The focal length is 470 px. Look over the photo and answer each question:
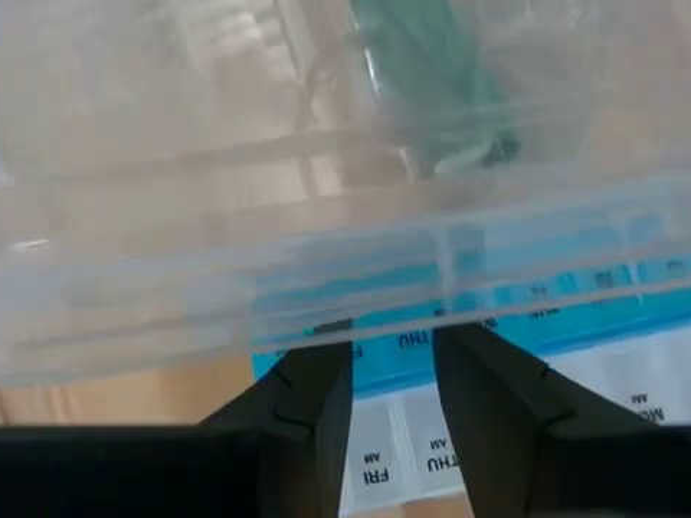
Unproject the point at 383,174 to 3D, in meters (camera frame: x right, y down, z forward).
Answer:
(0.019, -0.041, 0.231)

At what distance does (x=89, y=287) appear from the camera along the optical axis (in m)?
0.23

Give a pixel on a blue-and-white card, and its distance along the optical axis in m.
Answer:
(579, 359), 0.193 m

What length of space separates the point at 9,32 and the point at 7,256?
0.13 meters

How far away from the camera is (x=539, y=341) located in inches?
7.40

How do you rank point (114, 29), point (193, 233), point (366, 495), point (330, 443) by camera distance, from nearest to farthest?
1. point (330, 443)
2. point (366, 495)
3. point (193, 233)
4. point (114, 29)

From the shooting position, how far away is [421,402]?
18.6cm

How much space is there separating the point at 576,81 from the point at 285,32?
0.504 ft

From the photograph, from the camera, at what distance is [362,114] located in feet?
0.79

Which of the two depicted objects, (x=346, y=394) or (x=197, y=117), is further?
(x=197, y=117)

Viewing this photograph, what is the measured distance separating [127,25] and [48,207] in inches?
4.30

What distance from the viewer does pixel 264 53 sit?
0.820 feet

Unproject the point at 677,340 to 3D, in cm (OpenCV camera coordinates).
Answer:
(13.7, 3.4, 19.2)

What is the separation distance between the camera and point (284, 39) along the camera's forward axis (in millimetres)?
251

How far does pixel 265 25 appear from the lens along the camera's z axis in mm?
252

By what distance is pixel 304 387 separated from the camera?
6.9cm

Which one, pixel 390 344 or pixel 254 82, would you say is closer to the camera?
pixel 390 344

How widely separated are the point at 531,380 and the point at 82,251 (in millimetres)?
227
